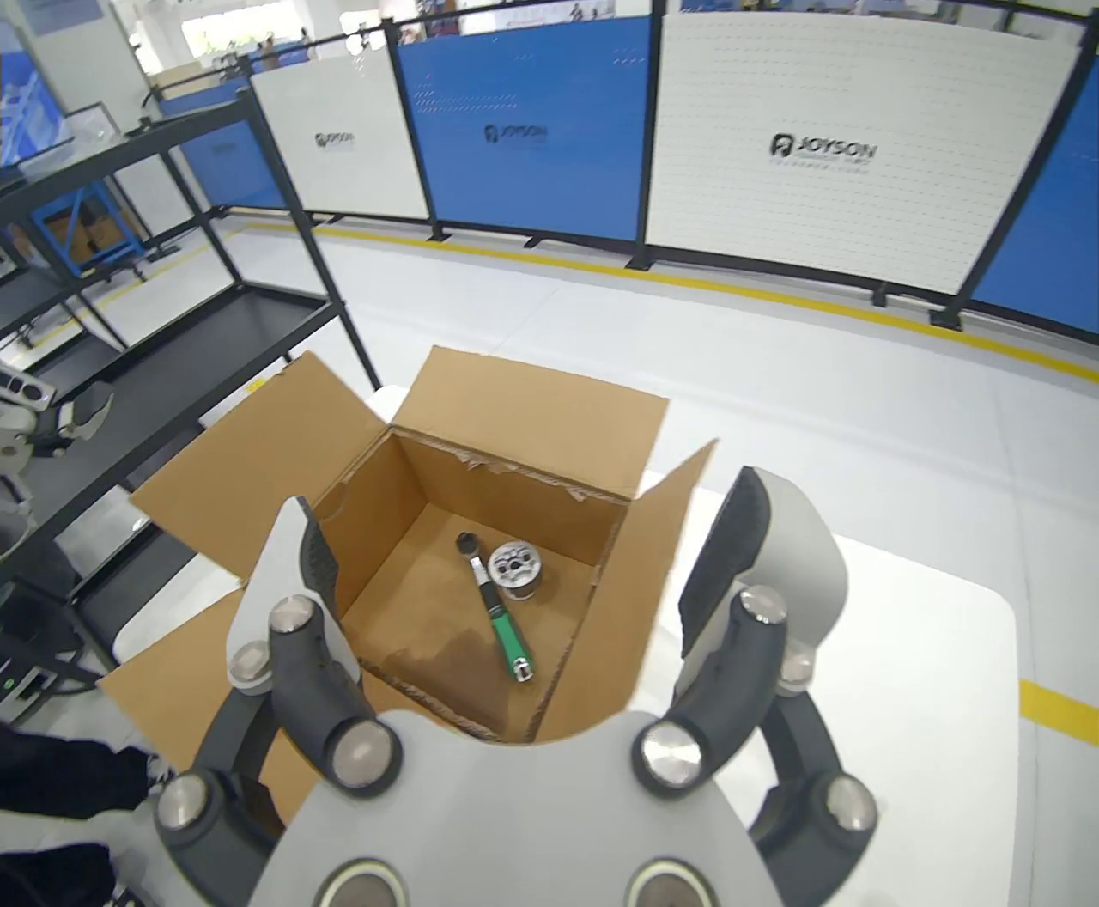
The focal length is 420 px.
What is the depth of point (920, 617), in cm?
43.7
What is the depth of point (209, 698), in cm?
28.5
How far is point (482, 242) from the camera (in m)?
2.633
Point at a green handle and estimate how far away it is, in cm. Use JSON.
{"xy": [501, 614], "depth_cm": 47.3}
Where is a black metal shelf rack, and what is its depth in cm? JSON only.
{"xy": [170, 342], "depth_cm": 80.4}
